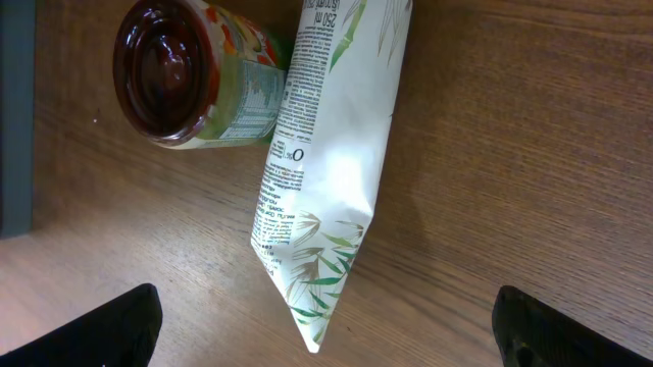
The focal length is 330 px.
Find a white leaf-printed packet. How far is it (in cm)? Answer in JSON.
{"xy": [330, 142], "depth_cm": 15.5}
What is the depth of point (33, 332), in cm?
41.4
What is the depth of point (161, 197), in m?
0.275
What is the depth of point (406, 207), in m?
0.188
